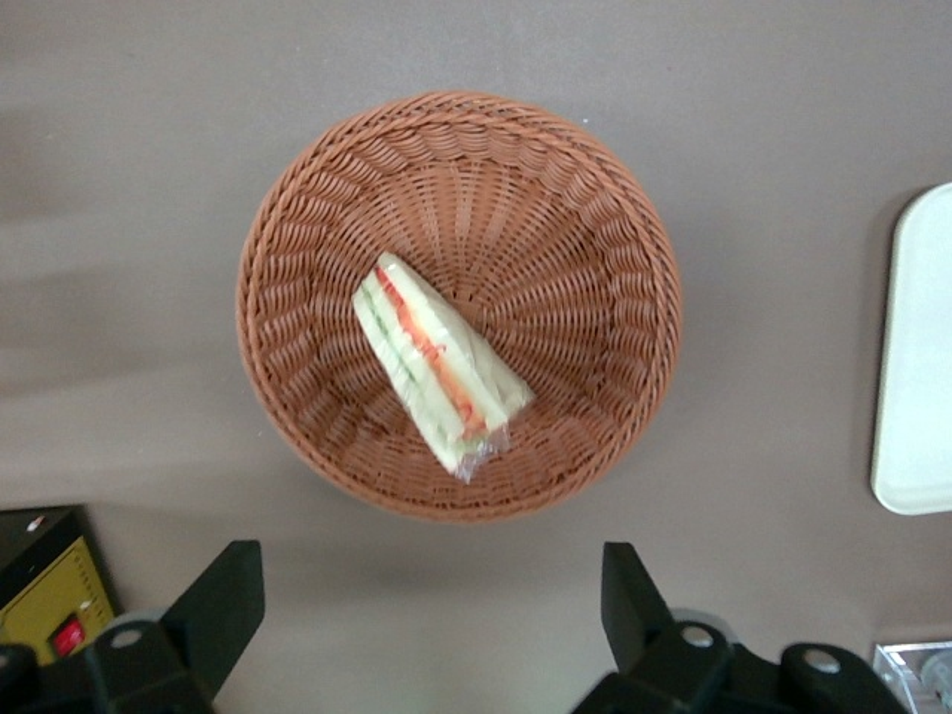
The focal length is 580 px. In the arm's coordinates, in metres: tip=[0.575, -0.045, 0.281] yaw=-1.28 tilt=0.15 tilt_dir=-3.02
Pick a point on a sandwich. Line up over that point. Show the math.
Sandwich: pixel (439, 363)
Going straight down, the gripper lands at: (465, 352)
Offset right in the image ~ -0.015 m
Offset up in the image ~ -0.006 m
Image right, in the arm's axes = (cos(yaw), sin(yaw)) = (cos(-1.28), sin(-1.28)) = (0.287, -0.958)
Image up, in the arm's axes = (-sin(yaw), cos(yaw)) = (0.958, 0.287)
Move = offset right * image right + offset up * image up = -0.015 * (0.287, -0.958) + (-0.006) * (0.958, 0.287) = (-0.010, 0.013) m
Target = tip + move = (0.575, -0.045) + (-0.010, 0.013) = (0.565, -0.032) m
Distance to move = sqrt((-0.010)**2 + 0.013**2) = 0.016 m
Lined up before moving (within 0.02 m)? 0.016 < 0.02, so yes
